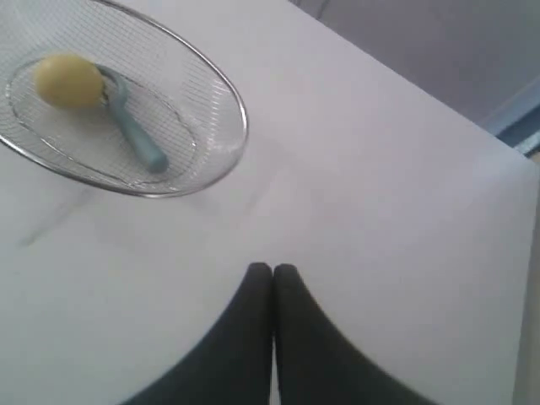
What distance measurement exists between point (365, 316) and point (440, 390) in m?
0.10

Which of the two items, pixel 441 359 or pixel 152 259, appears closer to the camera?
pixel 152 259

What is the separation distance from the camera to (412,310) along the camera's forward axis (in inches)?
18.23

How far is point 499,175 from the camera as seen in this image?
0.63m

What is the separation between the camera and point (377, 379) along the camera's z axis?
0.07 meters

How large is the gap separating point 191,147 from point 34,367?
0.829 feet

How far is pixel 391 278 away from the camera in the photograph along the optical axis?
0.48 meters

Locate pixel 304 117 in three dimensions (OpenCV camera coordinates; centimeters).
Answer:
(4.7, -9.1, 56.2)

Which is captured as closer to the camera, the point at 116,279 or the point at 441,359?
the point at 116,279

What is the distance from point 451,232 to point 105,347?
16.79 inches

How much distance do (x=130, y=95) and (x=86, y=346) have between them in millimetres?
274

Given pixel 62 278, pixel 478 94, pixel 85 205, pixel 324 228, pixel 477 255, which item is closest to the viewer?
pixel 62 278

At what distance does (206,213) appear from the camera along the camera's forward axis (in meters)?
0.44

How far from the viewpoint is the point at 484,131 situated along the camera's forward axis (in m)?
0.68

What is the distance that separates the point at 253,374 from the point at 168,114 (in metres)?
0.45

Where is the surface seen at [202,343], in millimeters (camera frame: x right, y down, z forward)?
(-13, 30, 79)

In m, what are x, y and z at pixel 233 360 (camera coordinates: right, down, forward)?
(-0.006, 0.030, 0.071)

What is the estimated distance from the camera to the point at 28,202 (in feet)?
1.27

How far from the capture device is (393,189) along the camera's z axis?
548 mm

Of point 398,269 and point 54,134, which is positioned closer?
point 54,134

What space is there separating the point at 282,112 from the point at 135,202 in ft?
0.76

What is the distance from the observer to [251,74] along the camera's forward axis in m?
0.57

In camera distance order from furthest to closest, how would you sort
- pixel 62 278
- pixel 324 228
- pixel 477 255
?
pixel 477 255 > pixel 324 228 > pixel 62 278
